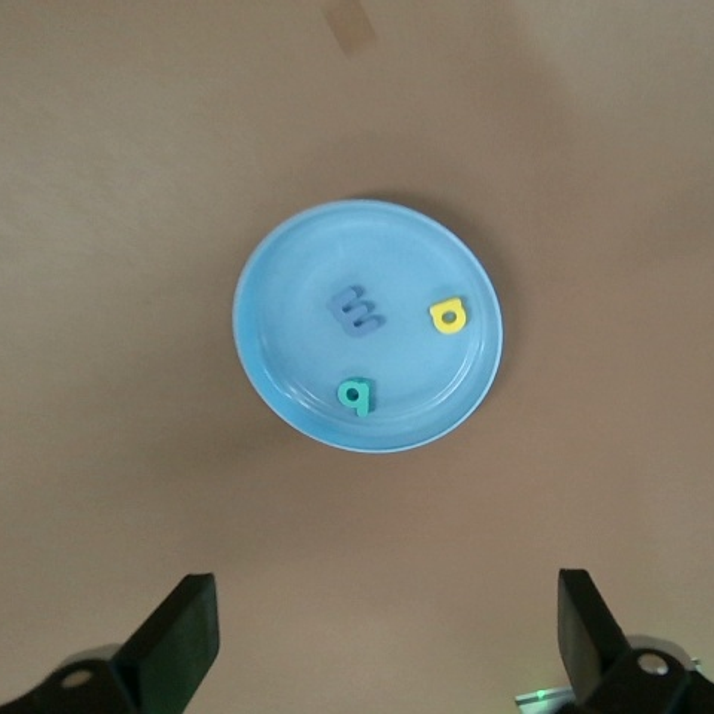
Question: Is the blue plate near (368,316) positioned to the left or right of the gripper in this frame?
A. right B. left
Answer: B

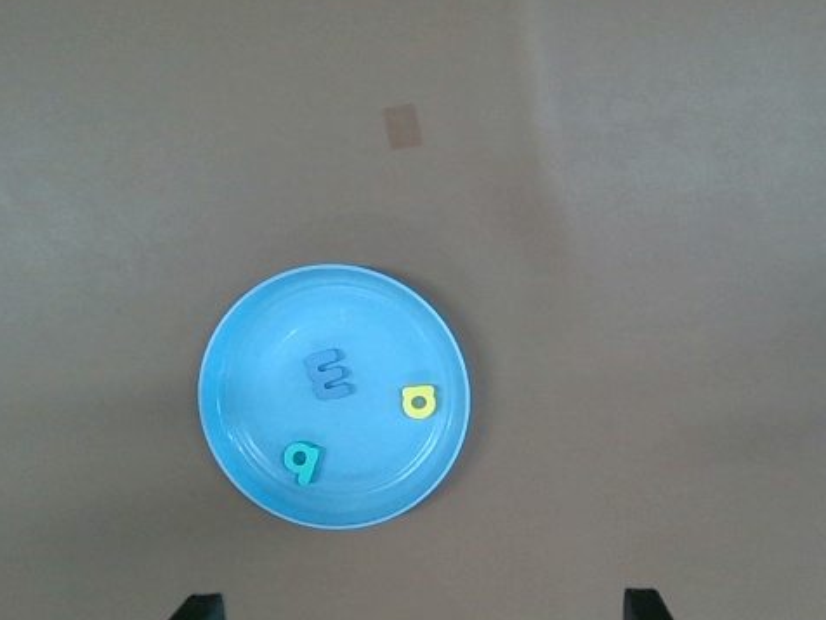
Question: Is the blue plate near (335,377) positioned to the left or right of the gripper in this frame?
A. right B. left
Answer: B

